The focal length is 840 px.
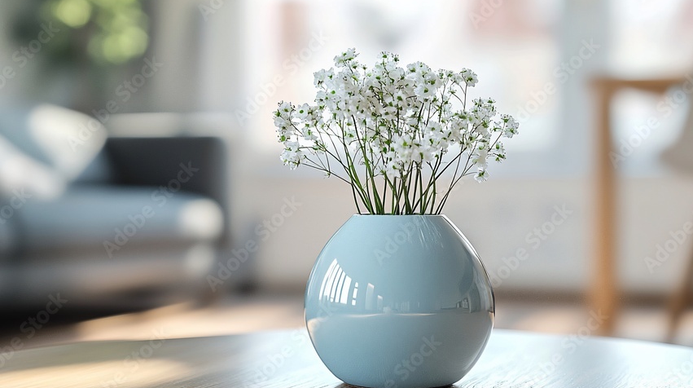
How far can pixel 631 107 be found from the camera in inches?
104

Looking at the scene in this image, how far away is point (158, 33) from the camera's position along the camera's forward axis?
336cm

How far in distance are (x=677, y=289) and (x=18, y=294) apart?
195 cm

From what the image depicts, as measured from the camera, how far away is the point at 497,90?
114 inches

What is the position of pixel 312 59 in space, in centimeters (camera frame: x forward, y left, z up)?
(319, 13, 51)

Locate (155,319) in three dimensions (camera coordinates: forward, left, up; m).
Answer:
(2.85, 0.65, -0.43)

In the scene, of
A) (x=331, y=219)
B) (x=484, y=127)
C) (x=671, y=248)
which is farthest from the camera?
(x=331, y=219)

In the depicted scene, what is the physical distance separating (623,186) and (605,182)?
56 millimetres

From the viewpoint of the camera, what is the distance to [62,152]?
2.85 metres

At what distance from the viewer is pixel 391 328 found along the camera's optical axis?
75cm

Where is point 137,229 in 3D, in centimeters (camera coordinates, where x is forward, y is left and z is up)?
(260, 65, -11)

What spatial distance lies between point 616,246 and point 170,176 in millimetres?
1499

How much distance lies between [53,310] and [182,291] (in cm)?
45

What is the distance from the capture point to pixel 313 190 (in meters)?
3.09

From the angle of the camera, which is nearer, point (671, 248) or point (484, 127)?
point (484, 127)

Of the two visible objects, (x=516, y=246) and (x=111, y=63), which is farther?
(x=111, y=63)

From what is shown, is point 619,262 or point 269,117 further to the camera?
point 269,117

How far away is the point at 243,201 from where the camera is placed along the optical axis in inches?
128

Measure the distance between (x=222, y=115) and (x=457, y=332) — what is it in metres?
2.62

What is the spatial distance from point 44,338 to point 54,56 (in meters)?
1.31

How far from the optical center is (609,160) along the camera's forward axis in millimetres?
2628

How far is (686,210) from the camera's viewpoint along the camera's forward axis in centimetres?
257

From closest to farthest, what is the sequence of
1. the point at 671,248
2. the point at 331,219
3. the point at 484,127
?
the point at 484,127 < the point at 671,248 < the point at 331,219
